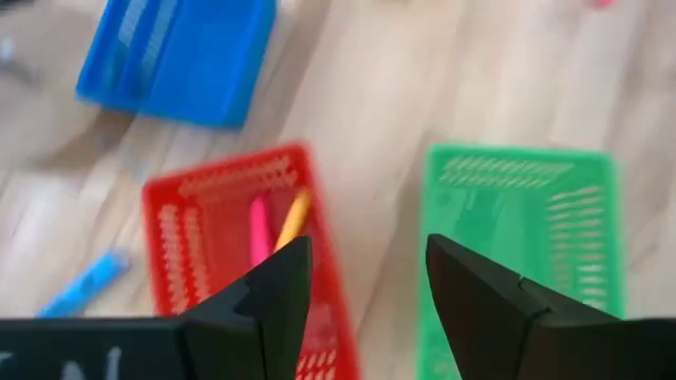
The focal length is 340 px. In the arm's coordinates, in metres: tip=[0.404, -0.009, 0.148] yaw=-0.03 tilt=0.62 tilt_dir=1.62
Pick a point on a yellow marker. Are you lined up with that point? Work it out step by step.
Yellow marker: pixel (297, 215)
Where the gripper would land if it went straight down: (366, 272)
Gap right in the image ≈ -0.049 m
Gap up in the image ≈ 0.039 m
Image right, in the arm's axes = (cos(yaw), sin(yaw)) = (cos(-0.03), sin(-0.03)) = (1.000, -0.030)
Image up, in the arm's axes = (-sin(yaw), cos(yaw)) = (0.030, 1.000)
Move = gap right * image right + gap up * image up = -0.049 * (1.000, -0.030) + 0.039 * (0.030, 1.000) = (-0.048, 0.040) m
Target = tip + move = (0.404, -0.009) + (-0.048, 0.040) = (0.356, 0.031) m
Length of the move = sqrt((-0.048)^2 + 0.040^2) = 0.062 m
Lined up (within 0.02 m)? 0.062 >= 0.02, so no
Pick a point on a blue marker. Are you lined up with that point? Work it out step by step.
Blue marker: pixel (109, 268)
Where the gripper would land if it went straight down: (366, 272)
Gap right in the image ≈ -0.192 m
Gap up in the image ≈ 0.001 m
Image right, in the arm's axes = (cos(yaw), sin(yaw)) = (cos(-0.03), sin(-0.03)) = (1.000, -0.030)
Image up, in the arm's axes = (-sin(yaw), cos(yaw)) = (0.030, 1.000)
Move = gap right * image right + gap up * image up = -0.192 * (1.000, -0.030) + 0.001 * (0.030, 1.000) = (-0.192, 0.007) m
Target = tip + move = (0.404, -0.009) + (-0.192, 0.007) = (0.212, -0.002) m
Length of the move = sqrt((-0.192)^2 + 0.007^2) = 0.192 m
Lined up (within 0.02 m)? 0.192 >= 0.02, so no
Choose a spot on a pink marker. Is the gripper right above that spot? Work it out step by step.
Pink marker: pixel (259, 226)
Where the gripper would land if it went straight down: (366, 272)
Gap right in the image ≈ -0.077 m
Gap up in the image ≈ 0.031 m
Image right, in the arm's axes = (cos(yaw), sin(yaw)) = (cos(-0.03), sin(-0.03)) = (1.000, -0.030)
Image up, in the arm's axes = (-sin(yaw), cos(yaw)) = (0.030, 1.000)
Move = gap right * image right + gap up * image up = -0.077 * (1.000, -0.030) + 0.031 * (0.030, 1.000) = (-0.076, 0.033) m
Target = tip + move = (0.404, -0.009) + (-0.076, 0.033) = (0.328, 0.024) m
Length of the move = sqrt((-0.076)^2 + 0.033^2) = 0.083 m
Lined up (within 0.02 m)? 0.083 >= 0.02, so no
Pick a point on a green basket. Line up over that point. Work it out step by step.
Green basket: pixel (520, 202)
Where the gripper would land if it went straight down: (366, 272)
Gap right in the image ≈ 0.118 m
Gap up in the image ≈ 0.051 m
Image right, in the arm's axes = (cos(yaw), sin(yaw)) = (cos(-0.03), sin(-0.03)) = (1.000, -0.030)
Image up, in the arm's axes = (-sin(yaw), cos(yaw)) = (0.030, 1.000)
Move = gap right * image right + gap up * image up = 0.118 * (1.000, -0.030) + 0.051 * (0.030, 1.000) = (0.120, 0.047) m
Target = tip + move = (0.404, -0.009) + (0.120, 0.047) = (0.524, 0.038) m
Length of the move = sqrt(0.120^2 + 0.047^2) = 0.129 m
Lined up already (within 0.02 m)? 0.129 >= 0.02, so no
